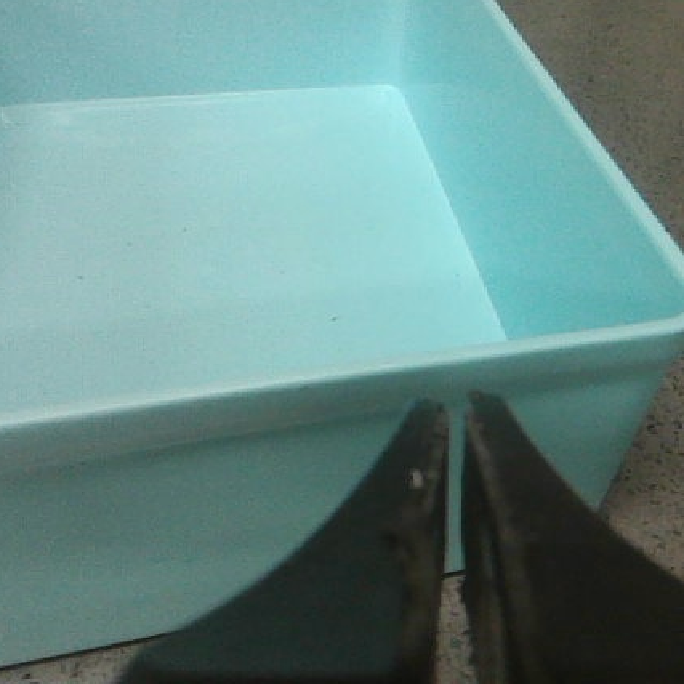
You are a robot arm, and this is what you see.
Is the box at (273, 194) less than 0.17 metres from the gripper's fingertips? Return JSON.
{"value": false}

